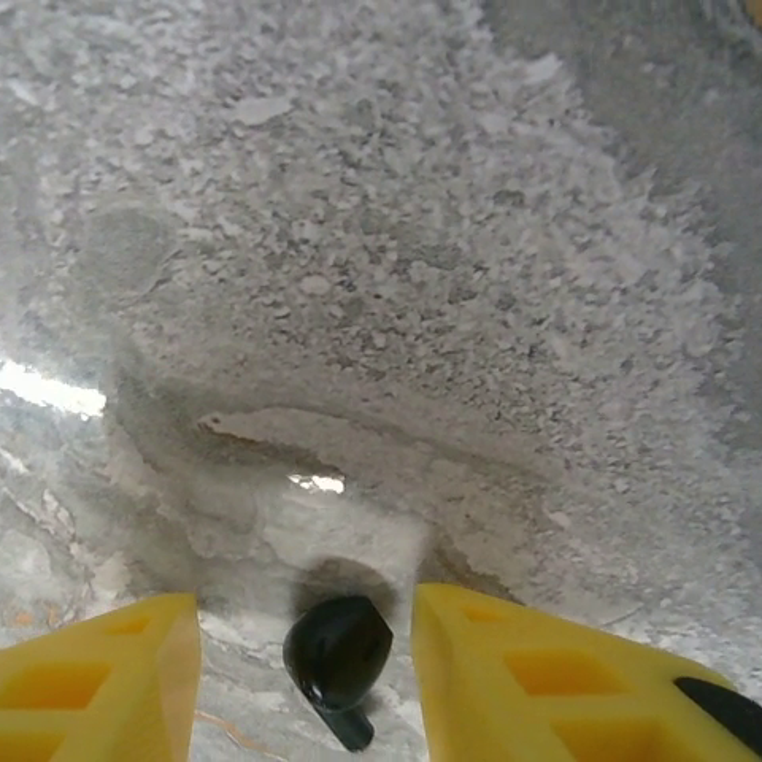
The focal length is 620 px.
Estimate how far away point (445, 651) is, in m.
0.075
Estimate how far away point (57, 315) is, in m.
0.079
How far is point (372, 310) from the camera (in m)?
0.076
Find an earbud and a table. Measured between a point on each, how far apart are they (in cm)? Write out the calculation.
Earbud: at (337, 643), depth ≈ 9.1 cm
Table: at (343, 238), depth ≈ 7.3 cm
Difference across the image ≈ 5.5 cm
Depth difference = 9.1 - 7.3 = 1.8 cm
Distance = √(difference across the image² + depth difference²) = √(5.5² + 1.8²) = 5.8 cm
